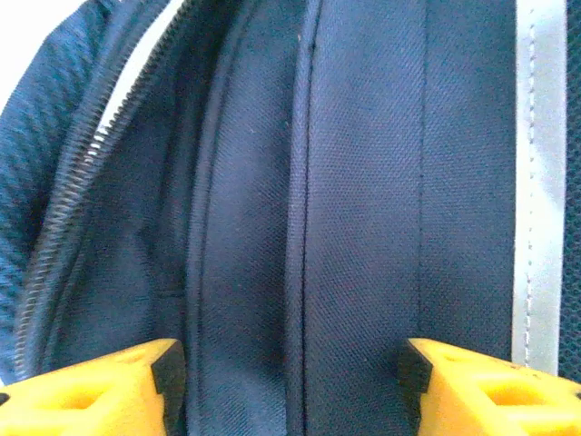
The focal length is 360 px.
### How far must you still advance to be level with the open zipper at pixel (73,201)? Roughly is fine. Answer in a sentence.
The axial distance from the jaws to the open zipper at pixel (73,201) is 11 millimetres.

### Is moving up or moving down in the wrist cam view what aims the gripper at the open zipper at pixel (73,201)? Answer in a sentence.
To point right at the open zipper at pixel (73,201), the image-frame shift for the gripper is up.

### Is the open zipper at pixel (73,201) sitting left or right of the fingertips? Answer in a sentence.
Relative to the gripper, the open zipper at pixel (73,201) is on the left.

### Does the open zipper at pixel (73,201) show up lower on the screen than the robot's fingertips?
No.

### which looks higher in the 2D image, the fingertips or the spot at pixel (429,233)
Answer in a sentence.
In the 2D image, the spot at pixel (429,233) appears higher than the fingertips.

